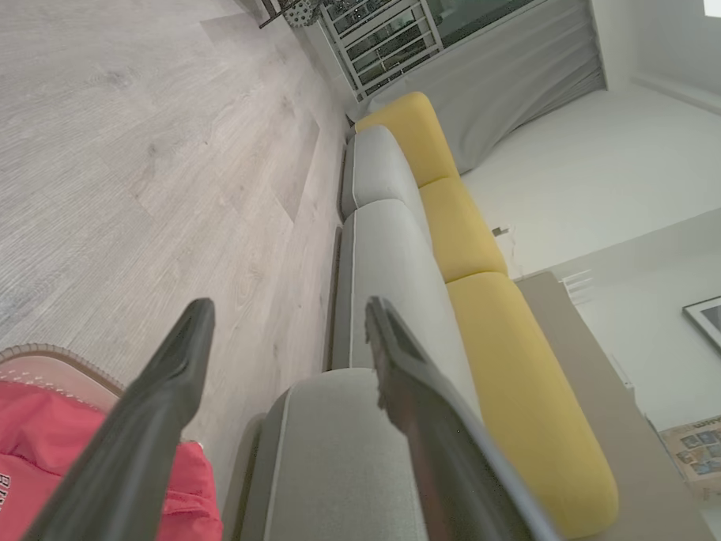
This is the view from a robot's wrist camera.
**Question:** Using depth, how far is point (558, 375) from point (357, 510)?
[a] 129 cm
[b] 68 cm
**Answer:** a

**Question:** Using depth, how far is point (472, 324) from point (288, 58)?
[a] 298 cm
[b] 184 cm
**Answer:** b

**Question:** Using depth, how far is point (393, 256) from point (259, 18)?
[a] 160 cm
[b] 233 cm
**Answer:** a

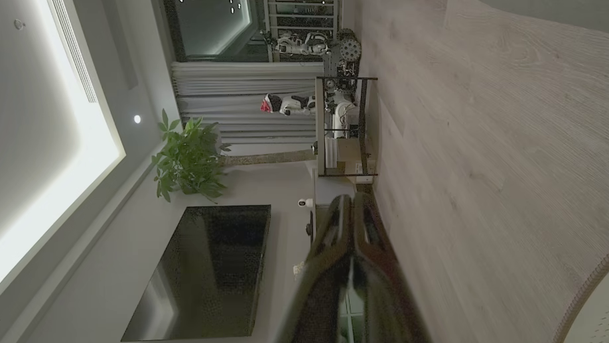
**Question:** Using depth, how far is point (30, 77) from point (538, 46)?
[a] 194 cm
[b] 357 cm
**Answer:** b

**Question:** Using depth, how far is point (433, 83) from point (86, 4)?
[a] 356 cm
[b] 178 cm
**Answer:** a

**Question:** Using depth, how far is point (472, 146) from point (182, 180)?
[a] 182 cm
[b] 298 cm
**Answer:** b

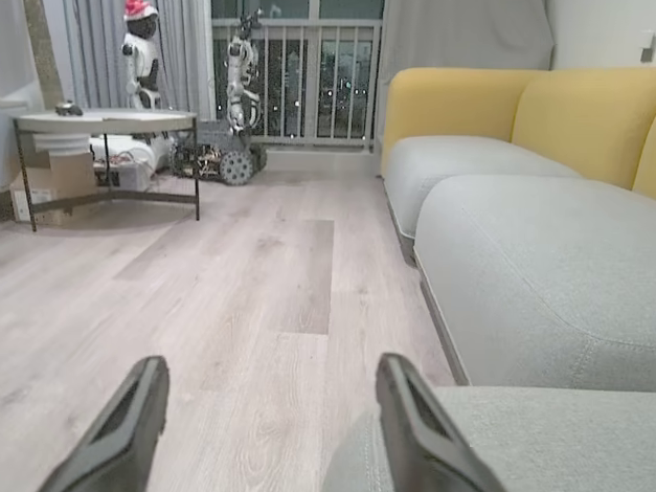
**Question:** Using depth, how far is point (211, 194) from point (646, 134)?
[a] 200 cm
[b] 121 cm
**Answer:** a

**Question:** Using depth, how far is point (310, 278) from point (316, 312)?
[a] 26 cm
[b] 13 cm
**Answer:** a

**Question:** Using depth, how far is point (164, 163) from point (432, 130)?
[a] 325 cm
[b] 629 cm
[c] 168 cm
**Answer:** c

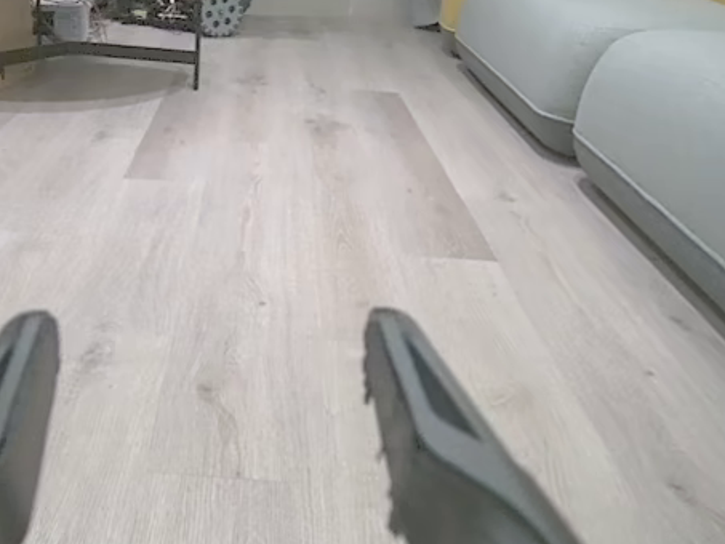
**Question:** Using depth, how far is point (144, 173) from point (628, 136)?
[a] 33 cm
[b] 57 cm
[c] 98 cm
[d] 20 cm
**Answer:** c

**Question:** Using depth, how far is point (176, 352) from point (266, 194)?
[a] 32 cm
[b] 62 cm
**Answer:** b

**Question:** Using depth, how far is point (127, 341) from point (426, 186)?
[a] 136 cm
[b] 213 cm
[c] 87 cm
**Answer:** c

